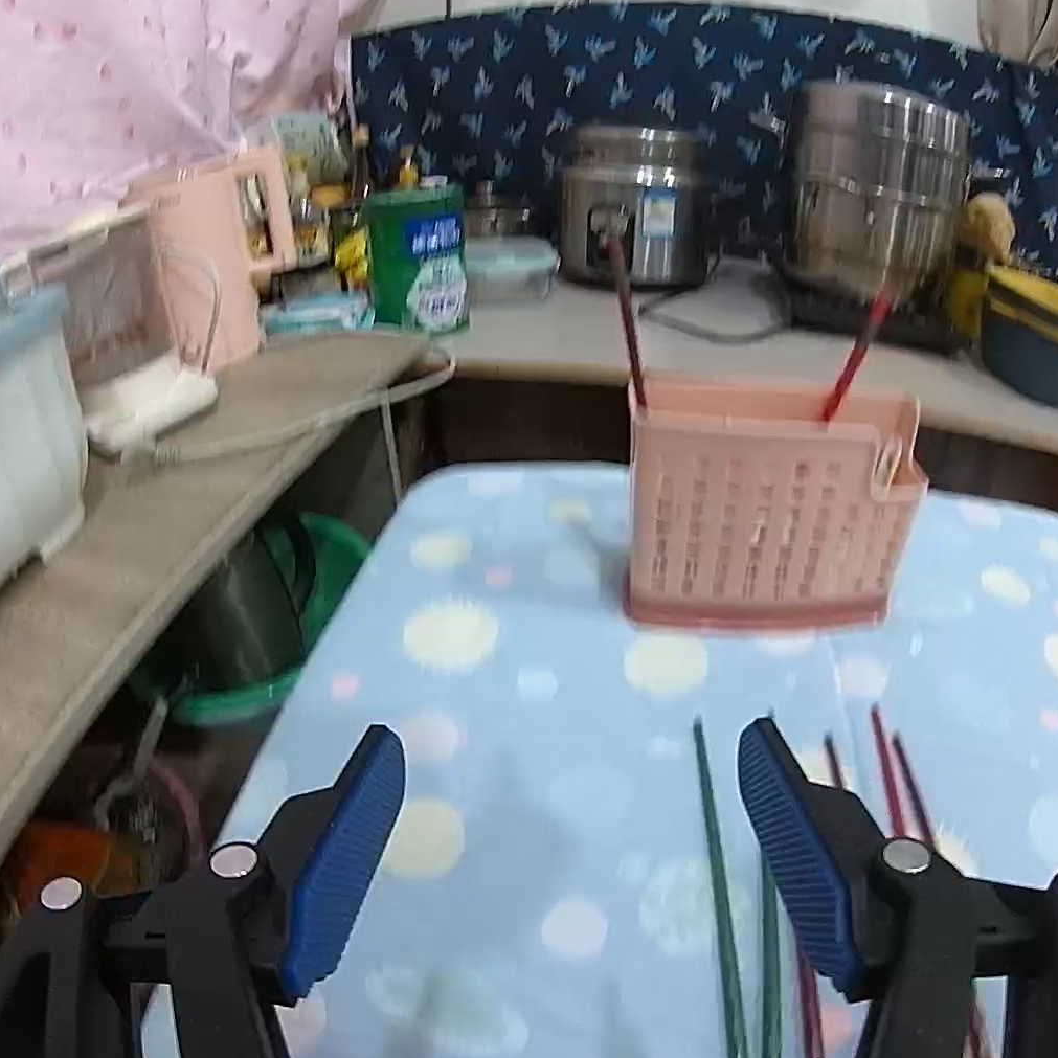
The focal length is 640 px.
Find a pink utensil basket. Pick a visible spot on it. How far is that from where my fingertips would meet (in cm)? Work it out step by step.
Where the fingertips would meet: pixel (567, 728), depth: about 13.1 cm
Pink utensil basket: pixel (767, 516), depth: about 35.6 cm
Ahead = object depth - fingertip depth = 35.6 - 13.1 = 22.5 cm
Right of the fingertips: about 11.4 cm
Down from the fingertips: about -6.0 cm
Straight-line distance = sqrt(ahead^2 + right^2 + down^2) = sqrt(22.5^2 + 11.4^2 + (-6.0)^2) = 25.9 cm
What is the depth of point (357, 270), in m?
0.899
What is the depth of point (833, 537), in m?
0.362
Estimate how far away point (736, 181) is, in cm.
101.9
